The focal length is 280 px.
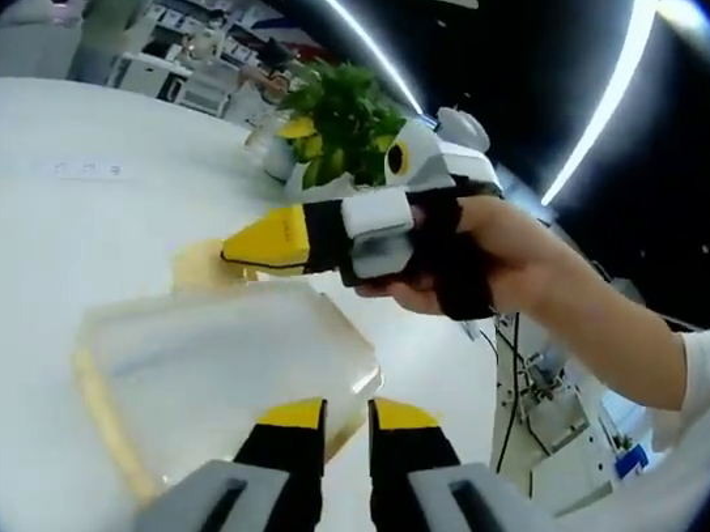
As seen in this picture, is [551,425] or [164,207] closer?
[164,207]

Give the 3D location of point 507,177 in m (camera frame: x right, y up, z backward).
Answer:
(2.699, 1.572, -4.150)

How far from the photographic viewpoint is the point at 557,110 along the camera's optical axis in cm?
238.1

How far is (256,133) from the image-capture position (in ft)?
2.22

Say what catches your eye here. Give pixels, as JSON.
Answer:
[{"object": "white table", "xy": [26, 235]}]

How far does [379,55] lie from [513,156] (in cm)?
298.3

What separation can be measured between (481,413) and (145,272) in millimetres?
497

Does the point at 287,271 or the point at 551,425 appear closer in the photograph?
the point at 287,271

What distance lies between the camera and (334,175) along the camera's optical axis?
0.48 m

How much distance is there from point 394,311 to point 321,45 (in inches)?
253.09

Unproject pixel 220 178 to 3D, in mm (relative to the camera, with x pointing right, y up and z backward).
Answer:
(-242, 159, -439)

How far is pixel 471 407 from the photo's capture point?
37.4cm

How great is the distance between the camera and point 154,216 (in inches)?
9.84

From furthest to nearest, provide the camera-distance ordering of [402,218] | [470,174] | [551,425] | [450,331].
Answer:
[551,425], [450,331], [470,174], [402,218]

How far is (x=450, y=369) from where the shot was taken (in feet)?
1.43

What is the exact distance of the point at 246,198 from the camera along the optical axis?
447mm

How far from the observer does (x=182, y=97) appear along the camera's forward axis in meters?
1.85

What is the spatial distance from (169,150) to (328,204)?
451mm
